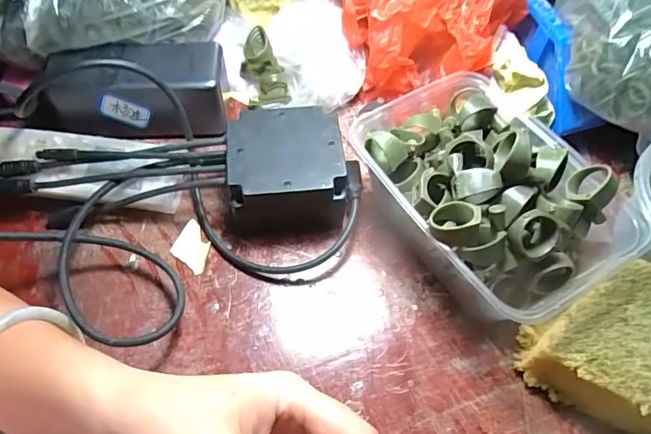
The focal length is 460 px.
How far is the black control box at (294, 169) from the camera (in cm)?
32.8
